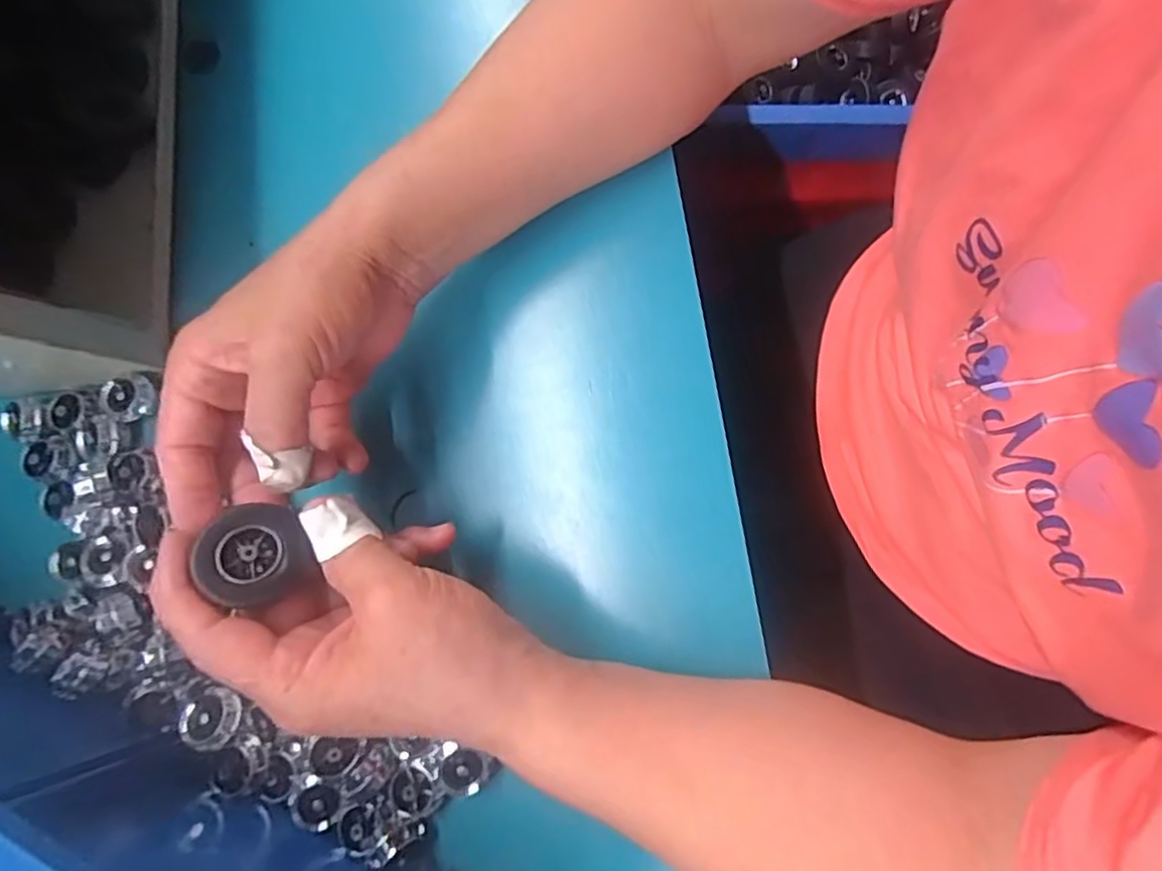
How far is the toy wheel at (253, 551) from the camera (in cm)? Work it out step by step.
Edge pixels: (188, 563), (318, 563)
Physical size ≈ 4.9 cm
Size in pixels = 318 - 188 = 130 px
Focal length ≈ 670 px
Distance = focal length × physical size / size in pixels = 670 × 4.9 / 130 = 25.3 cm
